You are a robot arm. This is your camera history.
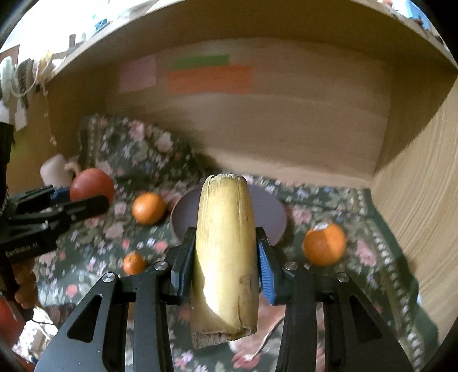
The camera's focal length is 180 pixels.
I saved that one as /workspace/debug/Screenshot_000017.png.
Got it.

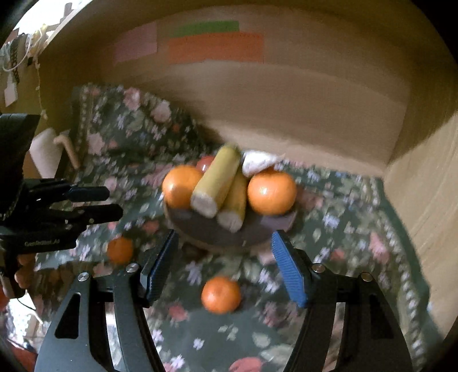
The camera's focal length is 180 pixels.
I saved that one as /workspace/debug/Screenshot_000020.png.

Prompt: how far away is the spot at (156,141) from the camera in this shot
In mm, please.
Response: approximately 329 mm

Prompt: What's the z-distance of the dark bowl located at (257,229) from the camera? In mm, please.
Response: approximately 218 mm

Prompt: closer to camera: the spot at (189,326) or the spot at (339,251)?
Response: the spot at (189,326)

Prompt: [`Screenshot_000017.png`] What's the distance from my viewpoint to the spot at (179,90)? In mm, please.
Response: approximately 361 mm

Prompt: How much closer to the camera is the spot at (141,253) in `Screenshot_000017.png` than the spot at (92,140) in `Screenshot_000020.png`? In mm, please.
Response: 65 mm

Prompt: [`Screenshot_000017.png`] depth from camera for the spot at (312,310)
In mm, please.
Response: approximately 47 mm

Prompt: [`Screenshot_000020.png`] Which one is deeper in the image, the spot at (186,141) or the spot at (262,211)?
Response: the spot at (186,141)

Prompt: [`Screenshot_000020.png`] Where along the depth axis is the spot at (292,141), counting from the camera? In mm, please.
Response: approximately 339 mm

